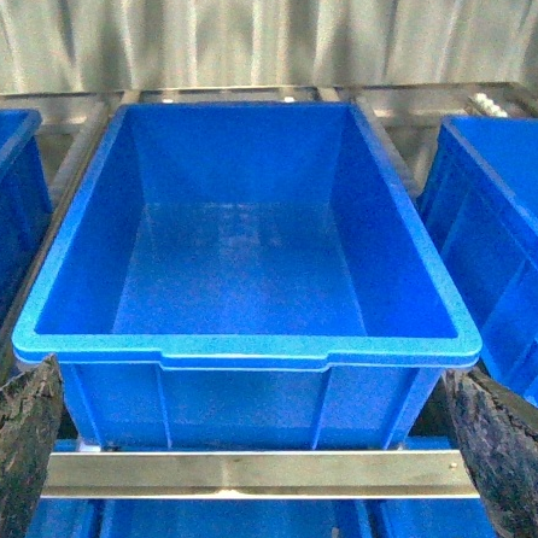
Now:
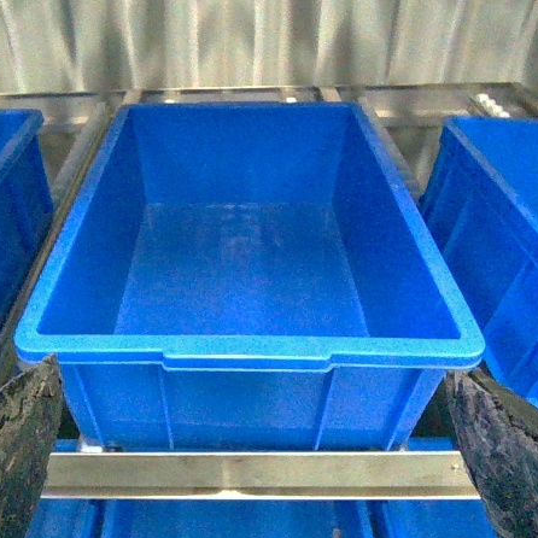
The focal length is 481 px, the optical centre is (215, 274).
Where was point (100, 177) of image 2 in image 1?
[98, 177]
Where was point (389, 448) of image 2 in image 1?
[386, 447]
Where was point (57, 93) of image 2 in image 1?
[55, 93]
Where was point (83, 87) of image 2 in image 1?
[82, 87]
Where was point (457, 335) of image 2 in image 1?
[454, 334]
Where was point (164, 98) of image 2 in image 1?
[162, 98]
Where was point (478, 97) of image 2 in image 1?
[476, 96]
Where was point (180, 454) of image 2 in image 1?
[178, 453]
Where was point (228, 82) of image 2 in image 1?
[227, 82]
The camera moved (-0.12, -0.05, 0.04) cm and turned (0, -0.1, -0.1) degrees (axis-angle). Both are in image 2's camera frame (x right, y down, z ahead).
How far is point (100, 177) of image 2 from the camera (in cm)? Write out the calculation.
In image 1: (98, 177)
Lens distortion: small
Without the rotation = (98, 177) rotated by (0, 0.1, 0.1) degrees = (99, 177)
Parallax in x = 99 - 100 = -1 px, too small to triangulate
Depth by eye: about 54.7 cm
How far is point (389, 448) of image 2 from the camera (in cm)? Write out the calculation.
In image 1: (386, 447)
Lens distortion: small
Without the rotation = (386, 447) rotated by (0, 0.1, 0.1) degrees = (387, 447)
Parallax in x = 387 - 389 = -2 px, too small to triangulate
Depth by eye: about 44.4 cm
